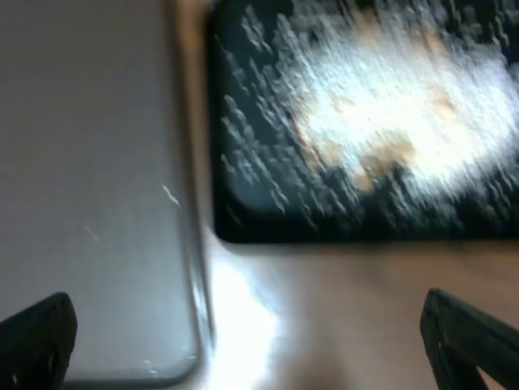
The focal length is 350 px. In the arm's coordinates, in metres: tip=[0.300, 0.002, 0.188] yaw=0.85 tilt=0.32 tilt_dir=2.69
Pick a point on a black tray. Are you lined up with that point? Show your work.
Black tray: pixel (267, 211)
Where the gripper would land: (263, 206)
Error right in the picture ≈ 0.003 m
Error up in the picture ≈ -0.004 m
Picture right, in the arm's axes = (cos(yaw), sin(yaw)) = (cos(0.85), sin(0.85)) = (0.660, 0.751)
Picture up, in the arm's axes = (-sin(yaw), cos(yaw)) = (-0.751, 0.660)
Move = error right × picture right + error up × picture up = 0.003 × (0.660, 0.751) + (-0.004) × (-0.751, 0.660) = (0.005, 0.000) m
Target = tip + move = (0.300, 0.002) + (0.005, 0.000) = (0.305, 0.002) m
Distance to move = √(0.005² + 0.000²) = 0.005 m
Lined up (within 0.02 m)? 0.005 < 0.02, so yes
